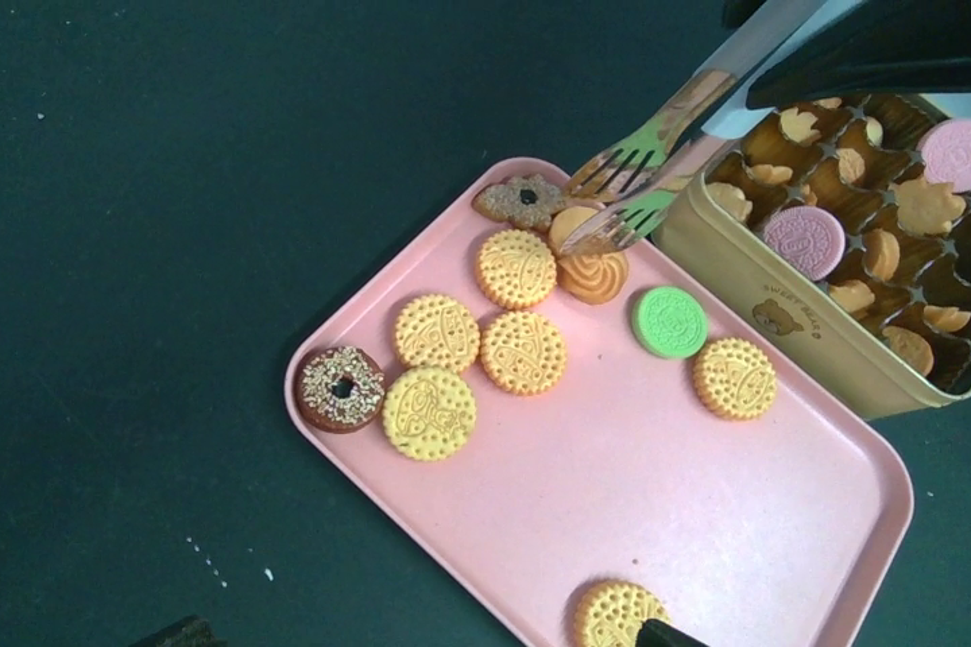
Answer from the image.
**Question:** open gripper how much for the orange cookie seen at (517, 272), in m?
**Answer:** 0.047 m

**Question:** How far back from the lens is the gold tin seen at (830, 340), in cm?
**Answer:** 32.0 cm

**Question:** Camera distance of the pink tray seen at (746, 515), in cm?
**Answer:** 31.6 cm

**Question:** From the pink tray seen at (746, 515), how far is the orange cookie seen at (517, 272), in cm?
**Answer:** 18.1 cm

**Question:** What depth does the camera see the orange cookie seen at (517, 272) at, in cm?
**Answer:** 33.2 cm

